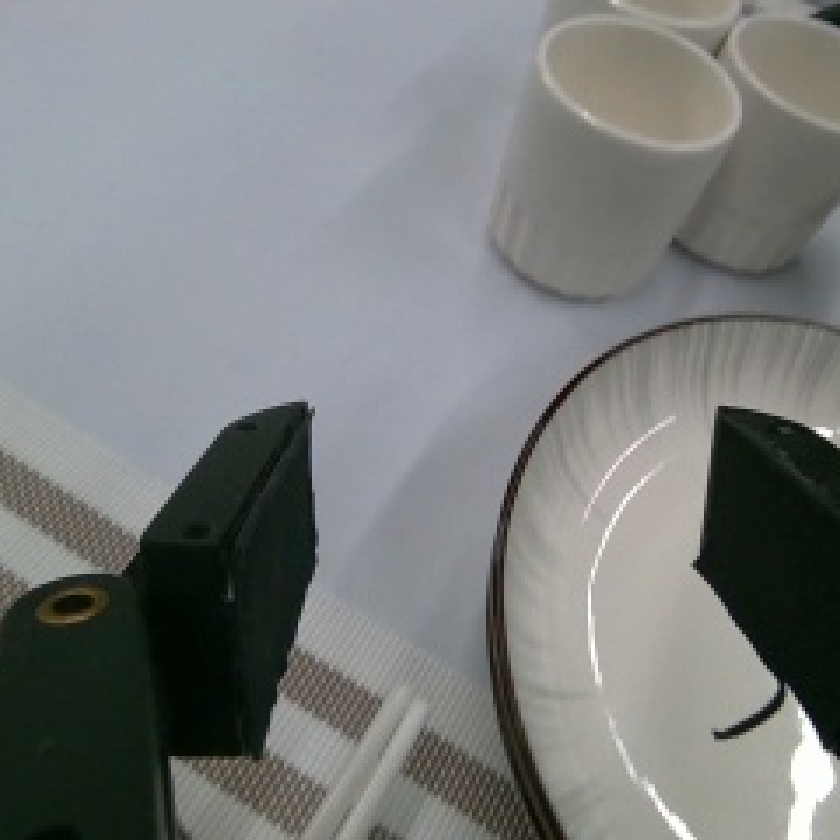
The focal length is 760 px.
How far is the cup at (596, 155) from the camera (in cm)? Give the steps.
Real size ≈ 5.6 cm
Endpoints: (516, 128), (698, 189)
Size in pixels = √((698 - 516)² + (189 - 128)²) = 192 px
Distance = focal length · real size / size in pixels = 760 · 5.6 / 192 = 22.2 cm
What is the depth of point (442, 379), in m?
0.231
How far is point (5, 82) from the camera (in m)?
0.266
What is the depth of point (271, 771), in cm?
16.4
